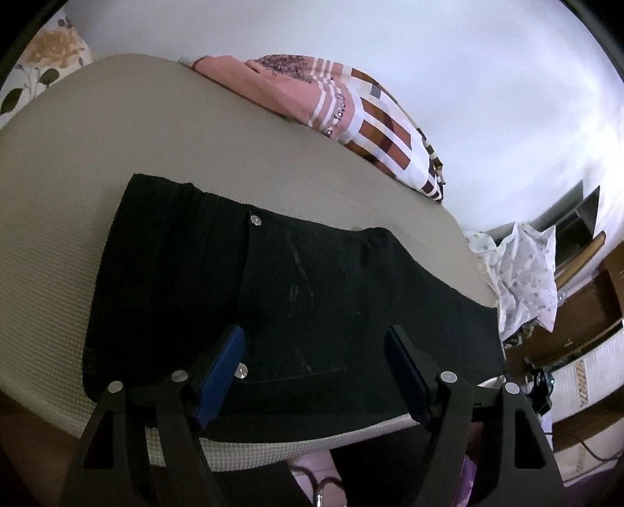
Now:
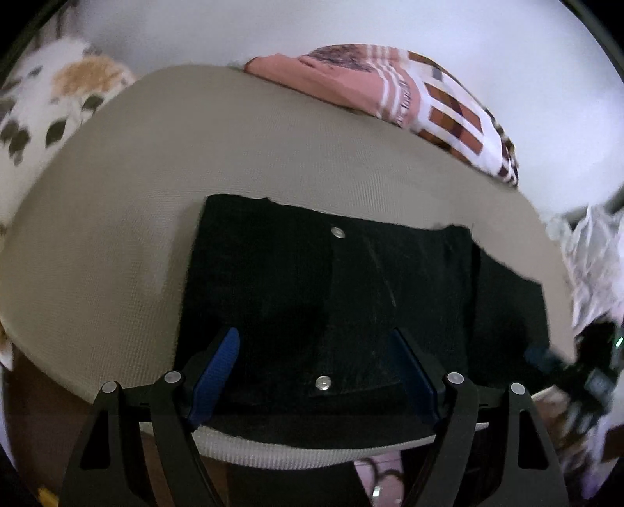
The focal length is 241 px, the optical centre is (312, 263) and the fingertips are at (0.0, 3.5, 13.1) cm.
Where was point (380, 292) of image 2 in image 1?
[297, 284]
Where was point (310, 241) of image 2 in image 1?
[227, 226]
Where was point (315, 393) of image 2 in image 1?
[235, 381]
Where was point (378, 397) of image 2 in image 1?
[300, 387]
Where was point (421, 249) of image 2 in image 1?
[339, 245]
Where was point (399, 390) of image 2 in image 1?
[321, 381]
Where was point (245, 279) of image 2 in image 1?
[159, 262]
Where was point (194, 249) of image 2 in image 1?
[112, 228]
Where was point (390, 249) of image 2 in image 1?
[308, 242]
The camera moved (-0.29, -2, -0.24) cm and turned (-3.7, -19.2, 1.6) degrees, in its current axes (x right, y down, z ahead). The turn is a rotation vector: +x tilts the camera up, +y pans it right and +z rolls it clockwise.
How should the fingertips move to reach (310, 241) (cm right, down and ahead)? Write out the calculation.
Same point in image 1: (227, 226)
Lens distortion: small
With the camera's turn undone = (227, 226) rotated by (3.7, 19.2, -1.6) degrees = (309, 214)
Parallax in y = 214 − 241 = -27 px
Pixels from centre = 214 − 263 = -49 px
Depth = (focal length × move down − pixels from centre × move ahead) ÷ parallax = (241 × (-2) − (-49) × (-0.24)) ÷ (-27) = (-482 − 11.76) ÷ (-27) = -493.76 ÷ (-27) = 18.3 cm
Right of the camera = (x − centre x) × depth ÷ focal length = (310 − 312) × 18.3 ÷ 241 = -0.2 cm
Down from the camera = (y − centre y) × depth ÷ focal length = (241 − 263) × 18.3 ÷ 241 = -1.7 cm
Offset = (right, down, depth) − fingertips = (-0.2, -1.7, 18.3) − (0.0, 3.5, 13.1) = (-0.2, -5.2, 5.2) cm
Would closing now pinch that exact spot? no
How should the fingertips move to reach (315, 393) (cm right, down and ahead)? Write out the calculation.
Same point in image 1: (235, 381)
Lens distortion: significant, but it mostly cancels in the depth
With the camera's turn undone = (235, 381) rotated by (3.7, 19.2, -1.6) degrees = (322, 358)
Parallax in y = 358 − 393 = -35 px
Pixels from centre = 358 − 263 = 95 px
Depth = (focal length × move down − pixels from centre × move ahead) ÷ parallax = (241 × (-2) − 95 × (-0.24)) ÷ (-35) = (-482 − (-22.8)) ÷ (-35) = -459.2 ÷ (-35) = 13.1 cm
Right of the camera ≈ 0.2 cm
Down from the camera ≈ 7.9 cm
Offset = (right, down, depth) − fingertips = (0.2, 7.9, 13.1) − (0.0, 3.5, 13.1) = (0.2, 4.4, 0.0) cm
Would closing now pinch that exact spot? no
